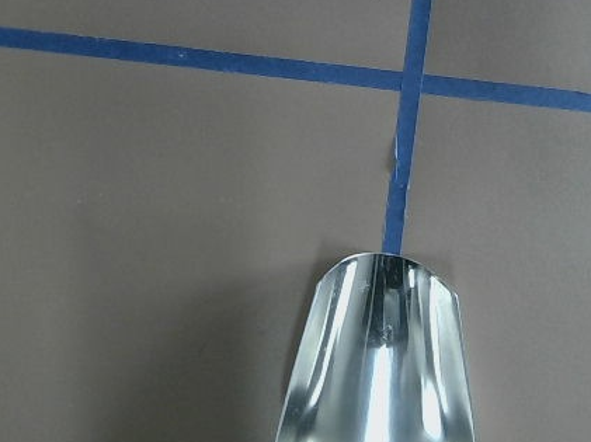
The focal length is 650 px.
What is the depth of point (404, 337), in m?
0.324
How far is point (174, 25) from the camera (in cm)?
33.1
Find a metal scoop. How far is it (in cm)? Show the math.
Pixel: (374, 438)
Edge pixels: (289, 386), (466, 386)
Size in the image = 466 − 289 = 177 px
Actual size ≈ 8.9 cm
Depth = focal length × actual size ÷ size in the image = 650 × 8.9 ÷ 177 = 32.7 cm
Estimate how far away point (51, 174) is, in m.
0.334
